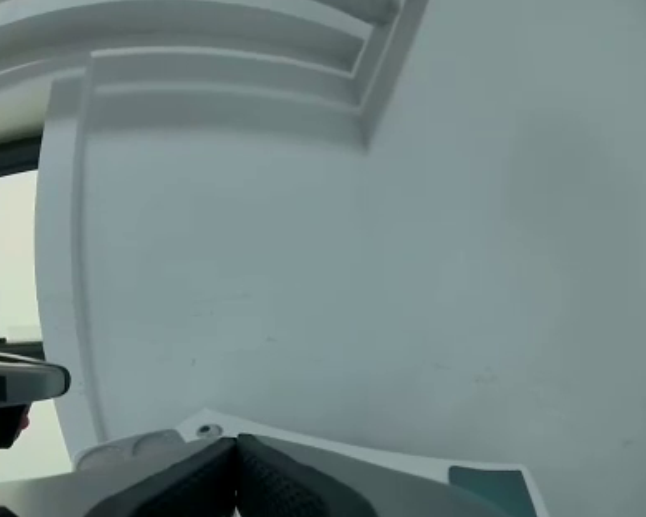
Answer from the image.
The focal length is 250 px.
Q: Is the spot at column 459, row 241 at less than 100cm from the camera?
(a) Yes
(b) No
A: (a) Yes
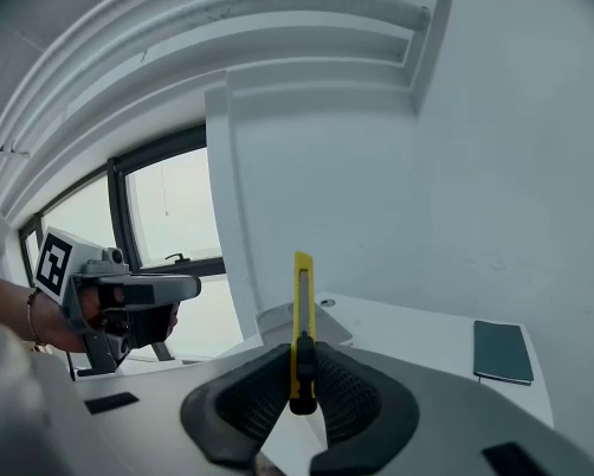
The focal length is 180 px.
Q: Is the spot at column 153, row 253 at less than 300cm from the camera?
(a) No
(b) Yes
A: (b) Yes
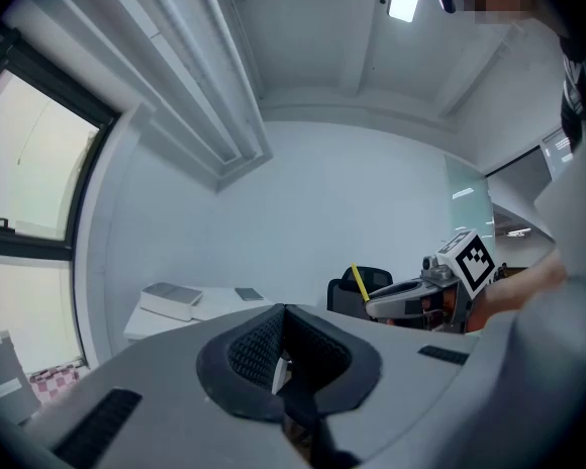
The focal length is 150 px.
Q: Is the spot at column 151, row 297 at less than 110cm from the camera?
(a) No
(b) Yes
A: (b) Yes
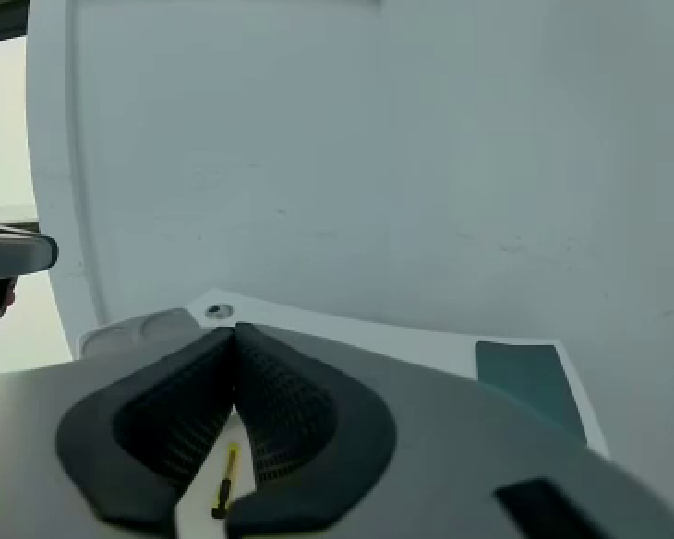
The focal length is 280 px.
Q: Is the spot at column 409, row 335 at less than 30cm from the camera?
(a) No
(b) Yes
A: (a) No
